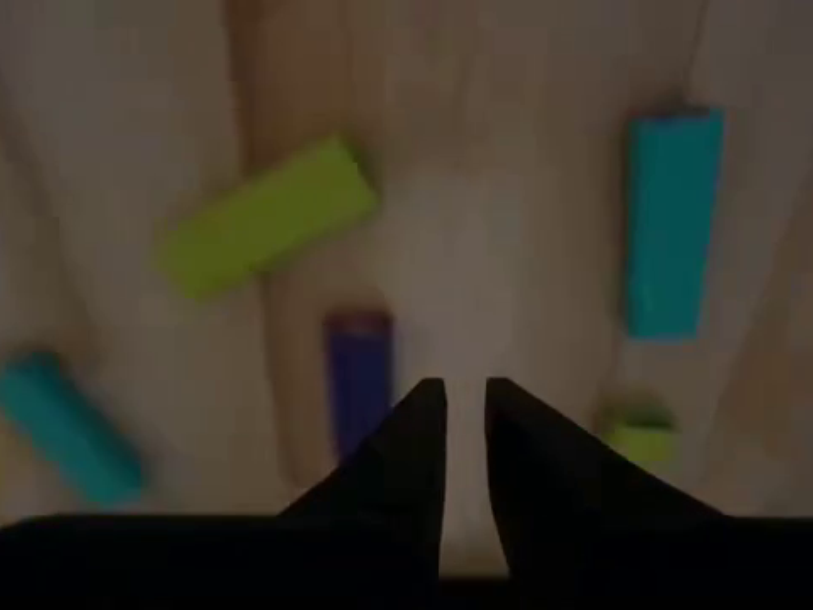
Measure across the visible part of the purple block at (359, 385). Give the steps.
Physical size ≈ 2.4 cm
Edge pixels: (329, 385), (392, 385)
Size in the image = 392 - 329 = 63 px
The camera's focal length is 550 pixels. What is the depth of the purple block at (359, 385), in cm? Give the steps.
Distance = focal length × physical size / size in the image = 550 × 2.4 / 63 = 21.0 cm
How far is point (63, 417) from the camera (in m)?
0.220
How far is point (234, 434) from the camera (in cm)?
24.1
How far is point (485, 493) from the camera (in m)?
0.256
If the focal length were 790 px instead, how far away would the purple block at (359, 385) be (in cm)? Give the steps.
Distance = focal length × physical size / size in the image = 790 × 2.4 / 63 = 30.1 cm
